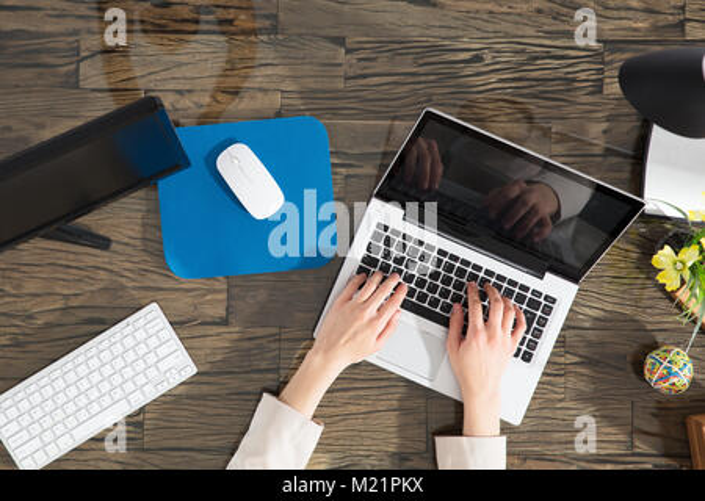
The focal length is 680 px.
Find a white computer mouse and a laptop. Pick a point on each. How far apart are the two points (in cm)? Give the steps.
White computer mouse: pixel (249, 180), depth: about 92.7 cm
Laptop: pixel (480, 240), depth: about 93.3 cm
Gap in the image plane: about 32.5 cm
Depth gap = 93.3 - 92.7 = 0.6 cm
Total distance = sqrt(gap in the image plane^2 + depth gap^2) = sqrt(32.5^2 + 0.6^2) = 32.5 cm
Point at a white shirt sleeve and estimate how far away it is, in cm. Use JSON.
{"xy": [276, 439], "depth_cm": 92.3}
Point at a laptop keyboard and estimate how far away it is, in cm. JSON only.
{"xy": [450, 284], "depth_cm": 94.2}
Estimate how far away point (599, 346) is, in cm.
96.9
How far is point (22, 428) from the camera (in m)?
0.920
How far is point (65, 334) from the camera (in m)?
0.949
